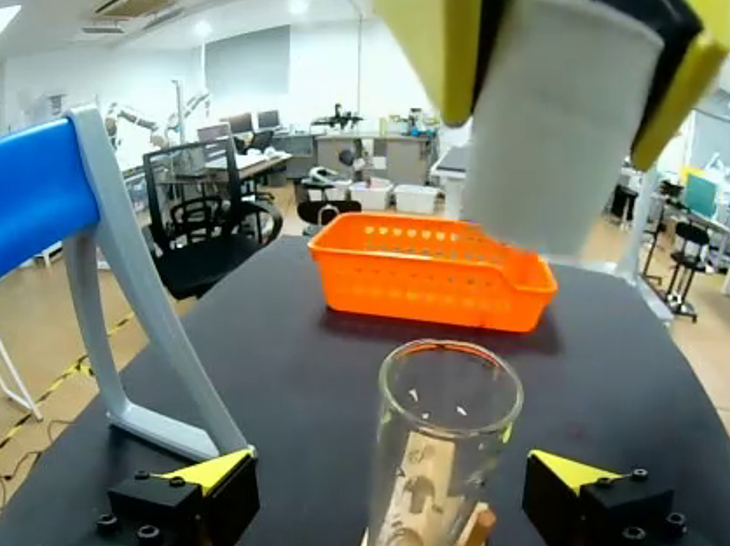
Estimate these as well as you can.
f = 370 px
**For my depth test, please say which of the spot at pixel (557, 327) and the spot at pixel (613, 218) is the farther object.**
The spot at pixel (613, 218)

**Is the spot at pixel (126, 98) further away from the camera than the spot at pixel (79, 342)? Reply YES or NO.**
YES

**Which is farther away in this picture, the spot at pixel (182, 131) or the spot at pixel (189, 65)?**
The spot at pixel (189, 65)

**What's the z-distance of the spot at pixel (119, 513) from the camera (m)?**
Roughly 0.06 m

